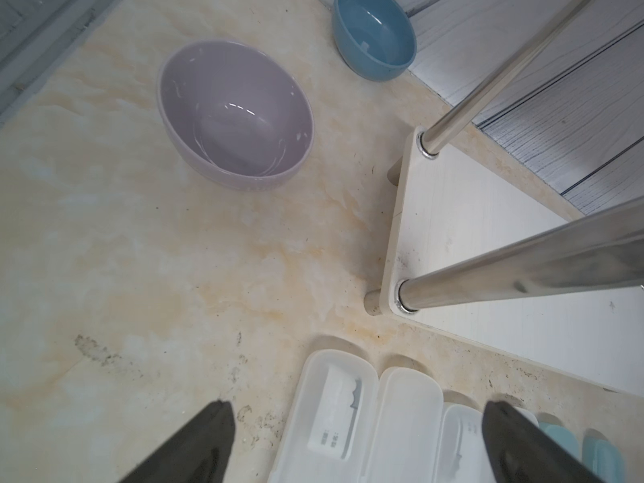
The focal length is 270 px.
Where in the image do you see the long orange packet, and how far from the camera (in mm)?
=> long orange packet not visible
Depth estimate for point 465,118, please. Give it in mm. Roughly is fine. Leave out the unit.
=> 241
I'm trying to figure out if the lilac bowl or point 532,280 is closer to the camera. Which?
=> point 532,280
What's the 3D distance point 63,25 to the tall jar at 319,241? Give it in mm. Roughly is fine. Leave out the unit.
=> no tall jar visible
